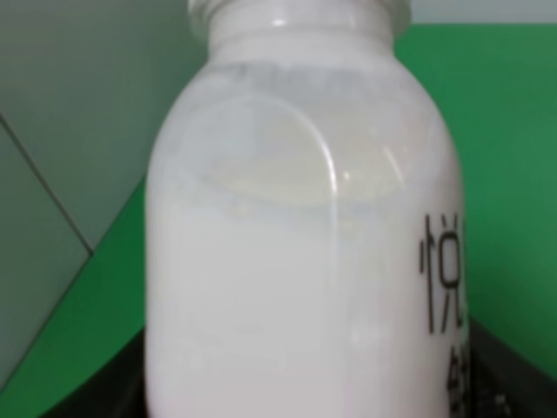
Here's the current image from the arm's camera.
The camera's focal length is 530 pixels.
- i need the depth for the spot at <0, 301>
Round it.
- 38 cm
